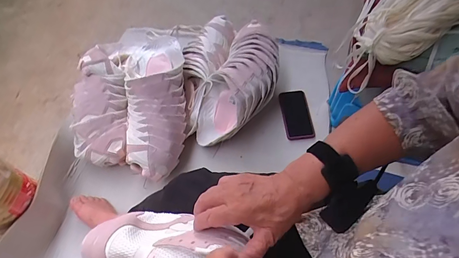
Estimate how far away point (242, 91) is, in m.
0.841
